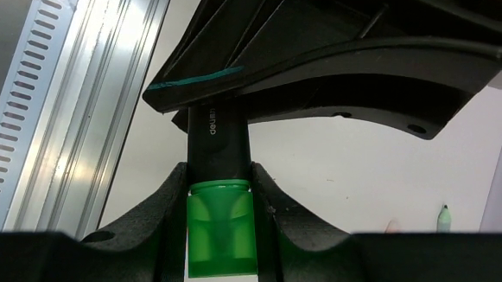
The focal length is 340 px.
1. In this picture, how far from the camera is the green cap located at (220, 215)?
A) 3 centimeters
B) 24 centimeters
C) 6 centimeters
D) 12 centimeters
D
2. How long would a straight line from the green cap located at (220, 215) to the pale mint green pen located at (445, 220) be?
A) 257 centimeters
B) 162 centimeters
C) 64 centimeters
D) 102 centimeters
C
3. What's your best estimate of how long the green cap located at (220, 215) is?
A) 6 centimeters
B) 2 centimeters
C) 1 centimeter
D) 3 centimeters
D
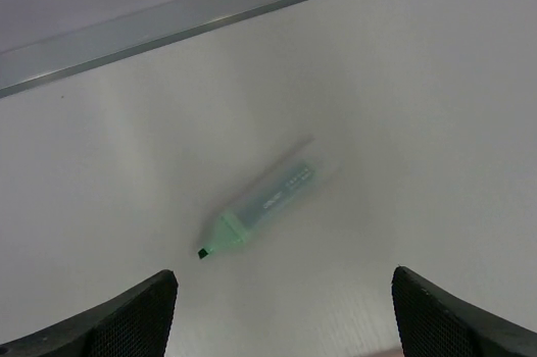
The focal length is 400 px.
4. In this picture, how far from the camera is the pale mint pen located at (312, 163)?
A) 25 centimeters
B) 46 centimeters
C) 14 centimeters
A
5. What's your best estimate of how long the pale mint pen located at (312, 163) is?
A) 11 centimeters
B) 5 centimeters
A
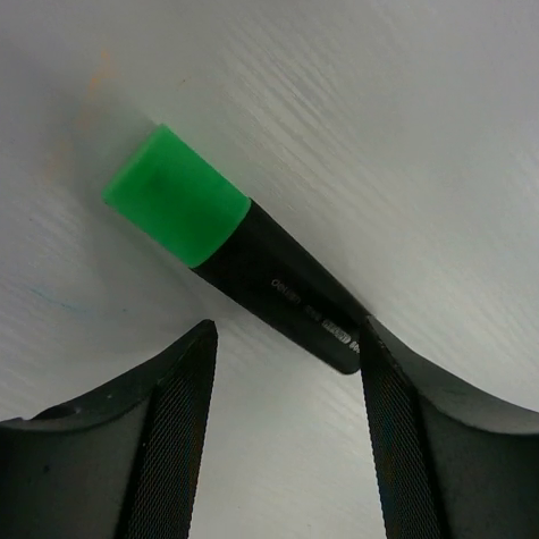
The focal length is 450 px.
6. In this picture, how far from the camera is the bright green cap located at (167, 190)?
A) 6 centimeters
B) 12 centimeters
B
